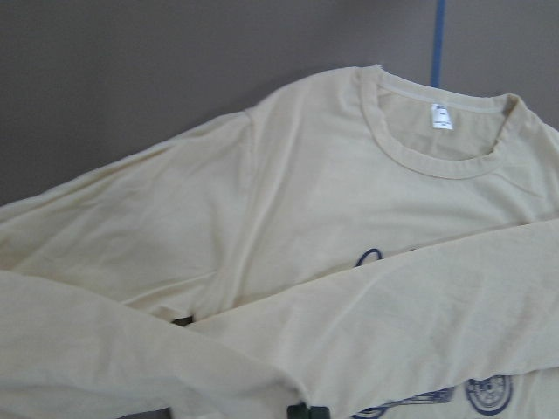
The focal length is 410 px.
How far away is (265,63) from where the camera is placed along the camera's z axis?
339mm

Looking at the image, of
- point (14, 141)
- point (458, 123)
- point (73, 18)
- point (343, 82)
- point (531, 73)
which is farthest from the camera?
point (531, 73)

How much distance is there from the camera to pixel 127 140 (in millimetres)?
301

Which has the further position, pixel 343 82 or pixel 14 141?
pixel 343 82

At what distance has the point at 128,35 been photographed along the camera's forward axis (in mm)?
311

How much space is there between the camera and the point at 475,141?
0.389 m

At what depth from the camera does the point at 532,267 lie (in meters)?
0.384

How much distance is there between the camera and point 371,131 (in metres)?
0.356

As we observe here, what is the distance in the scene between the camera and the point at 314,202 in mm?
334

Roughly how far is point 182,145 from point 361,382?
0.228 metres

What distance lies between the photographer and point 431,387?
1.100 feet

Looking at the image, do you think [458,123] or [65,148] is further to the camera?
[458,123]

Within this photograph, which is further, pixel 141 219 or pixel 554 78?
pixel 554 78

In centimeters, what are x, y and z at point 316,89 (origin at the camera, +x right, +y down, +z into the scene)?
(3.2, -10.5, 35.0)

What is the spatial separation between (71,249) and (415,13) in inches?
14.38

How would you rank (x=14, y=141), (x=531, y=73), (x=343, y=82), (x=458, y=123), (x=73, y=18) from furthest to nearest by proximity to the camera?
(x=531, y=73)
(x=458, y=123)
(x=343, y=82)
(x=73, y=18)
(x=14, y=141)

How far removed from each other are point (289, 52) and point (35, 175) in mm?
219

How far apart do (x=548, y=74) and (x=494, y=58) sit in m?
0.071

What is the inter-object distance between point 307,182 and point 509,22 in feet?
0.952

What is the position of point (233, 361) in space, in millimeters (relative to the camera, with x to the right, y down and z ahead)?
(-25, 80, 217)

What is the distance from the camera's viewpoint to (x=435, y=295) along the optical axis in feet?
1.146

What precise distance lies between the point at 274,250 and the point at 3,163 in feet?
0.657

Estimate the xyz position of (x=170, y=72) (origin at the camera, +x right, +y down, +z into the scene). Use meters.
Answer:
(-0.085, -0.108, 0.316)
